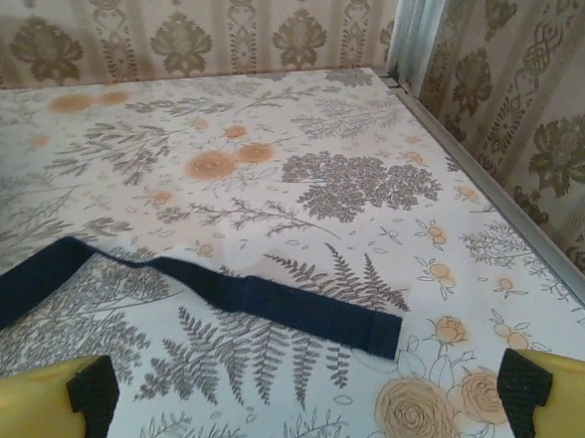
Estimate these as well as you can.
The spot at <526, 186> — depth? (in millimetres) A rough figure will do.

It's about 364 mm away.

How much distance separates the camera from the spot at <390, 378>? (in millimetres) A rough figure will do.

It's 202 mm away.

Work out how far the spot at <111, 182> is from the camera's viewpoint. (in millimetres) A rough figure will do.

The camera is 309 mm from the spot at <111, 182>.

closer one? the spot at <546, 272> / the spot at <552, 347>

The spot at <552, 347>.

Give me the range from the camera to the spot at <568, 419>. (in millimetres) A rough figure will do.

Roughly 69 mm.

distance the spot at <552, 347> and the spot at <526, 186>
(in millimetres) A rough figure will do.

About 195 mm apart.

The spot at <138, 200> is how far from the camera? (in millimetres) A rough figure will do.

Looks like 294 mm.

